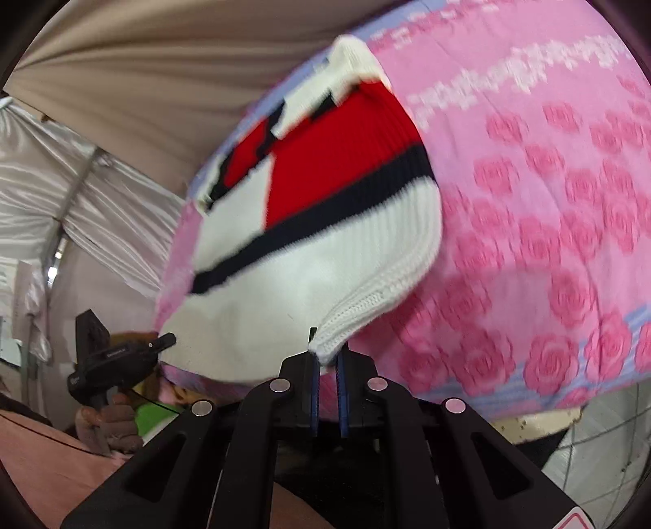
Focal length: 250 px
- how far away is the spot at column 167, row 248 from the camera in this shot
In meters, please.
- Roughly 0.752 m.
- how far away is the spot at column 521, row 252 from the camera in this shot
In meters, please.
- Roughly 0.110 m.
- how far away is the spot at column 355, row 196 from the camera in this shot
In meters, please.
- Roughly 0.210 m.
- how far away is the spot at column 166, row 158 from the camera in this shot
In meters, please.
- Roughly 0.727 m.
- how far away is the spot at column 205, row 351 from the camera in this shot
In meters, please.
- Roughly 0.308 m.
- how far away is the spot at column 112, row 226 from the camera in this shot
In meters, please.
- Roughly 0.586 m.
